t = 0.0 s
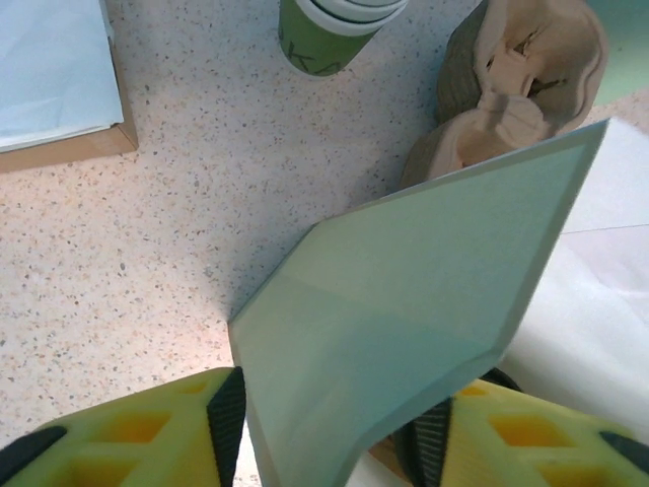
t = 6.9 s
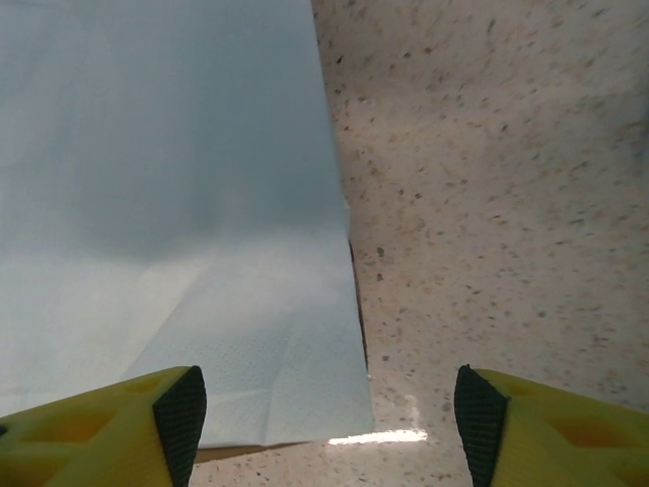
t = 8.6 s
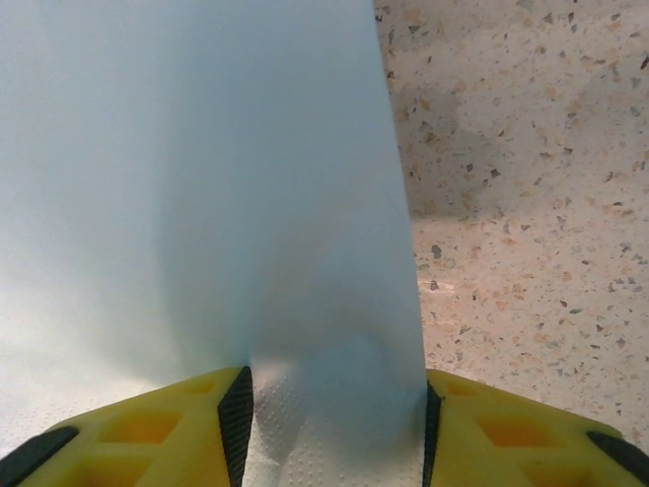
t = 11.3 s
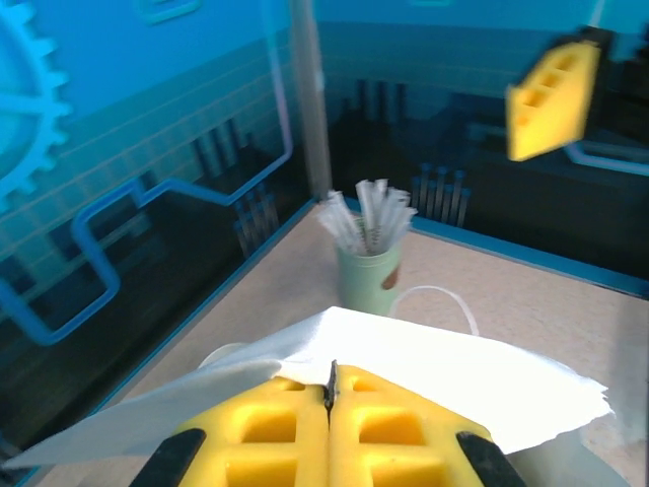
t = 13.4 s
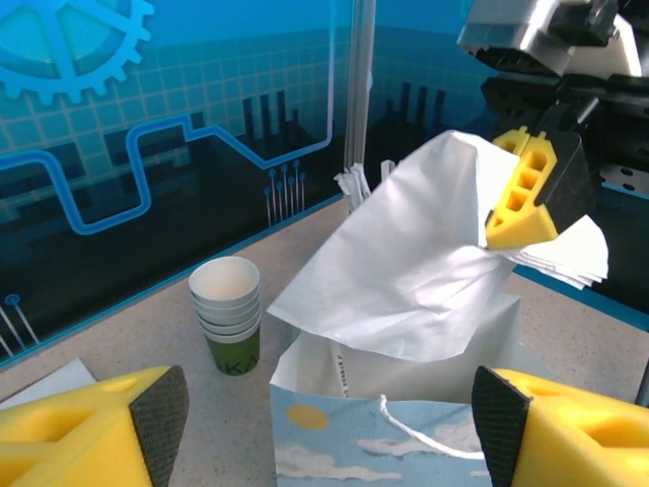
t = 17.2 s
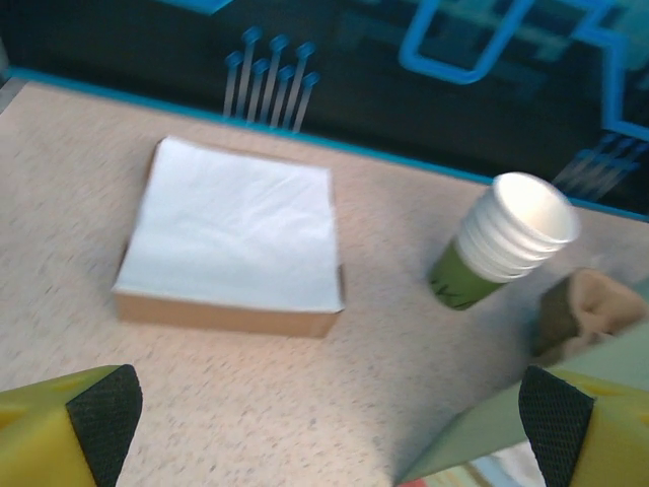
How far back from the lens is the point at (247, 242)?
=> Maybe 396 millimeters.
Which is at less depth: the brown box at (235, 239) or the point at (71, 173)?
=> I'd say the brown box at (235, 239).
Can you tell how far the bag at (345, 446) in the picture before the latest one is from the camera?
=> The camera is 292 millimeters from the bag at (345, 446) in the picture before the latest one.
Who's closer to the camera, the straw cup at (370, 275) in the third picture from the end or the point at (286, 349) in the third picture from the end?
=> The point at (286, 349) in the third picture from the end is the nearer one.
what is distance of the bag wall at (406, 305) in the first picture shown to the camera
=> Approximately 111 millimeters.
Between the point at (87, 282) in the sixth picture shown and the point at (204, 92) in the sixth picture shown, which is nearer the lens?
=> Should be the point at (87, 282) in the sixth picture shown.
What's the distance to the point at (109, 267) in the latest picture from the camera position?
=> Maybe 401 millimeters.
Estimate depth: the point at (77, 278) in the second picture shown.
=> It's roughly 128 millimeters from the lens.
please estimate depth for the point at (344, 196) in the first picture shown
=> Depth: 347 millimeters.
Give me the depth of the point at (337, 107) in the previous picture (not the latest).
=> The point at (337, 107) in the previous picture (not the latest) sits about 947 millimeters away.
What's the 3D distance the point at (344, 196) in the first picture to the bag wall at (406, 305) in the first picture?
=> Best guess: 243 millimeters.
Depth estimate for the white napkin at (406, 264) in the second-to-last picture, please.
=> Its depth is about 224 millimeters.
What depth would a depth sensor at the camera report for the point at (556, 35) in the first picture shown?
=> The camera is 306 millimeters from the point at (556, 35) in the first picture shown.
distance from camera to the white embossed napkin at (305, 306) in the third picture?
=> It's 112 millimeters away.
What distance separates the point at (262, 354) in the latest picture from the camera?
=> Around 392 millimeters.
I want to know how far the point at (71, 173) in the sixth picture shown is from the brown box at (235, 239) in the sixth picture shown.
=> Close to 230 millimeters.
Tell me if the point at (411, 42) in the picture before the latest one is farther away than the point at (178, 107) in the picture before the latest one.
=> yes
